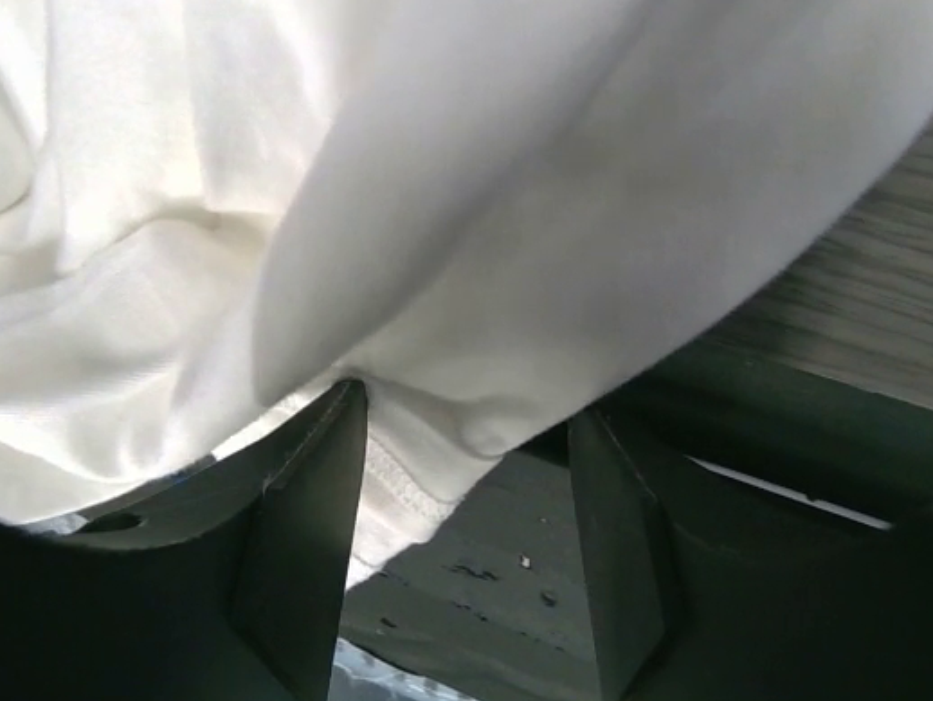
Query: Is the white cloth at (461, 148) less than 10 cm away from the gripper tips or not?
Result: yep
